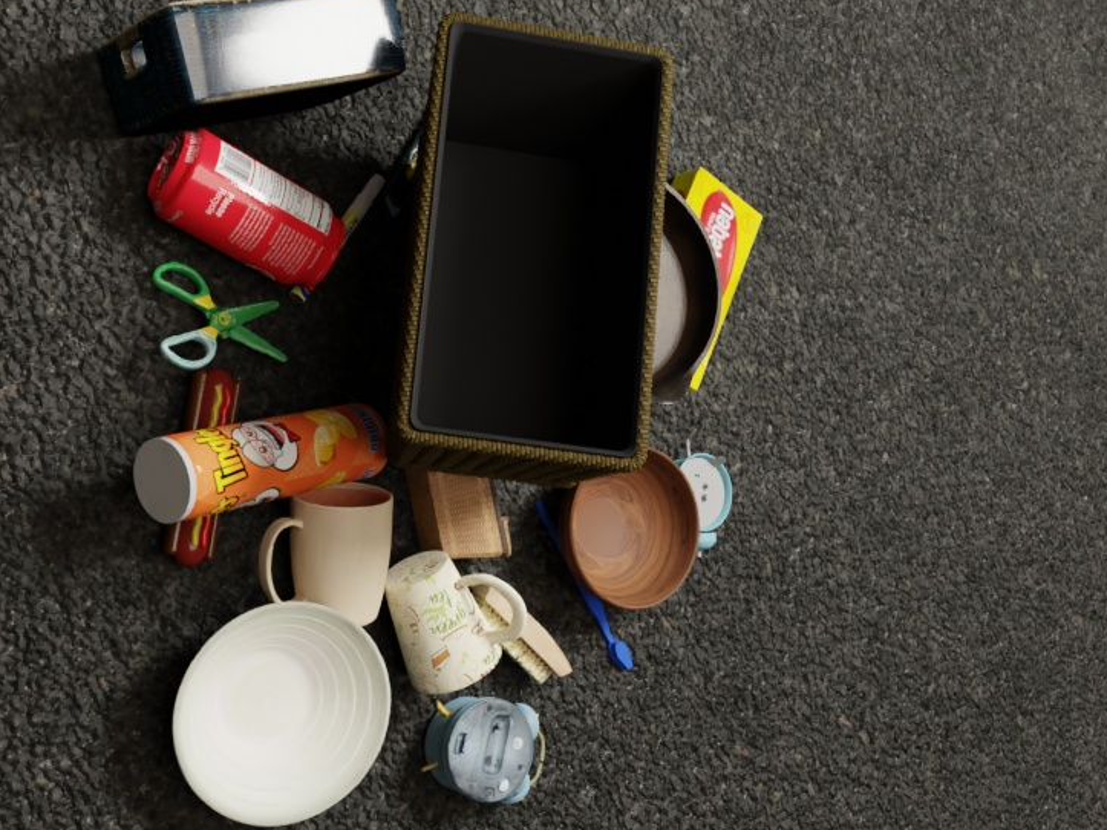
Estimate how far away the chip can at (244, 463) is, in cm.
106.9
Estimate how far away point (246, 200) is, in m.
1.052
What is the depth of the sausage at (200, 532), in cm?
108.6
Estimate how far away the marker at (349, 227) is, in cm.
116.5
